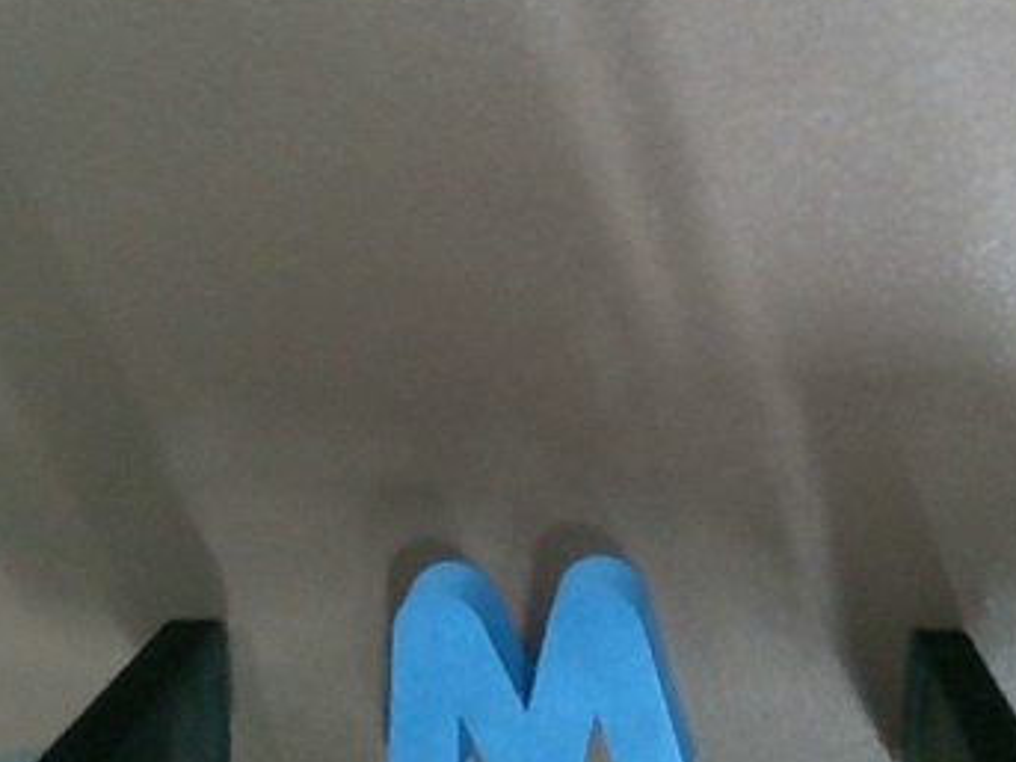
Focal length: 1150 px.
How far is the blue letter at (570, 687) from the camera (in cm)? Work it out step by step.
Real size: about 3.5 cm
Endpoints: (392, 692), (674, 685)
Size in pixels = sqrt((674 - 392)^2 + (692 - 685)^2) = 282 px
Depth = focal length * real size / size in pixels = 1150 * 3.5 / 282 = 14.3 cm
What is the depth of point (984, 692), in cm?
13.1
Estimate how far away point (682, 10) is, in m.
0.128
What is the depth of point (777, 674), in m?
0.144
